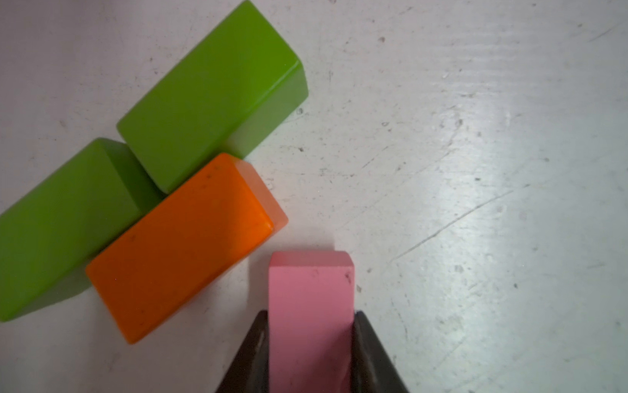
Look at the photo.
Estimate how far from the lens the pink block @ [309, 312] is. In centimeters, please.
~8.6 cm
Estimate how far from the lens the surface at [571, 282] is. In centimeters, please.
~10.2 cm
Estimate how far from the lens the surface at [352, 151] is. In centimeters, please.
~10.7 cm
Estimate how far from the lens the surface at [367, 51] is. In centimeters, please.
~10.6 cm
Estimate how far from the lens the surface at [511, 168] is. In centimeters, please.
~10.3 cm
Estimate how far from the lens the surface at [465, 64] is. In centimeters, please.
~10.4 cm
